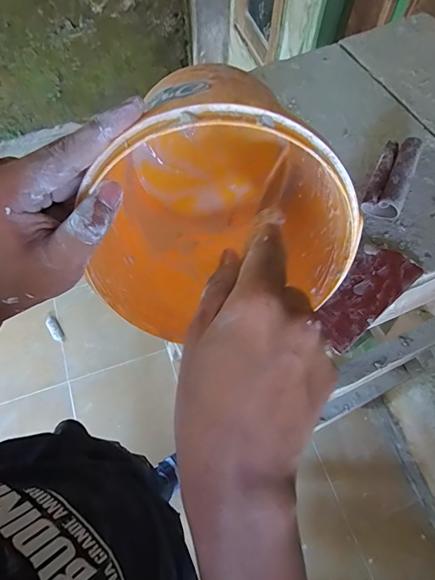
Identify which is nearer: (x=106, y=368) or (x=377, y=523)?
(x=377, y=523)

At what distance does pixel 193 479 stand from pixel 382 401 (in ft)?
4.368

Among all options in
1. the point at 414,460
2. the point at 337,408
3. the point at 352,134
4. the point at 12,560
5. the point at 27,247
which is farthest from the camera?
the point at 414,460

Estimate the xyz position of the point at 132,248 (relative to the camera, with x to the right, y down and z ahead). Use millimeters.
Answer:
(-66, -33, 292)

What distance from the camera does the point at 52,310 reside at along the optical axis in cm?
150.0

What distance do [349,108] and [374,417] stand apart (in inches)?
46.92

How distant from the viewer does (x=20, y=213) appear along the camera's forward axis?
18.8 cm

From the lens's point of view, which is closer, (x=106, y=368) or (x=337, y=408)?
(x=337, y=408)

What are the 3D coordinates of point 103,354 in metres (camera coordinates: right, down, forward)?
(-0.450, 0.254, 1.472)

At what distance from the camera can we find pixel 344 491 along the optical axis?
50.40 inches

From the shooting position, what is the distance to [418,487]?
119.4 cm

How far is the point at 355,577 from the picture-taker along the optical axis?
1.163 meters

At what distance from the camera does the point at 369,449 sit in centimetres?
130.9

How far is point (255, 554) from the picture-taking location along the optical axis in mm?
159

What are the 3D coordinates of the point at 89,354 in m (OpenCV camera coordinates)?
(-0.506, 0.254, 1.471)

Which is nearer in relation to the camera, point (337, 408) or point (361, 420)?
point (337, 408)

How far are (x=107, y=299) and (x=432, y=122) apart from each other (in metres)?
0.432

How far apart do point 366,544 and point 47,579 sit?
1.274m

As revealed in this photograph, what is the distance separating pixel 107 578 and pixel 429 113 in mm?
571

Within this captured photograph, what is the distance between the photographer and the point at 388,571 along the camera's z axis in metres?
1.162

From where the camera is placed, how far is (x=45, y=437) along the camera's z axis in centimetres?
47.0

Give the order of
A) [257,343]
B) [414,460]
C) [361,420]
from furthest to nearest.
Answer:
[361,420]
[414,460]
[257,343]

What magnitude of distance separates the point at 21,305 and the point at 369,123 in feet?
1.387
